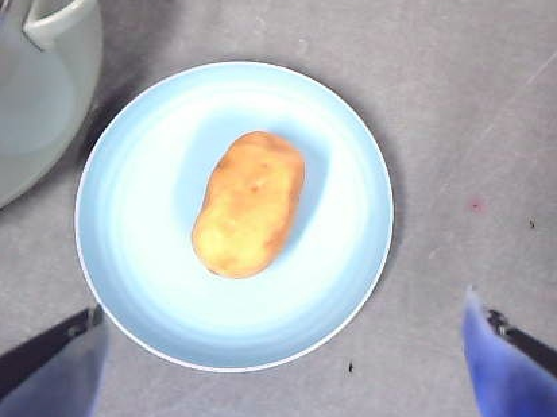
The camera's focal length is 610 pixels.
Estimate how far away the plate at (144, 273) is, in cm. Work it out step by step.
Real span ~ 20.0 cm
Opposite edges: (76, 217), (393, 217)
Span in pixels = 393 - 76 = 317 px
Distance from the camera = focal length * real span / span in pixels = 610 * 20.0 / 317 = 38.5 cm
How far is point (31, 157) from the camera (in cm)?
36.8
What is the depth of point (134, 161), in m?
0.406
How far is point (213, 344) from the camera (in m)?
0.380
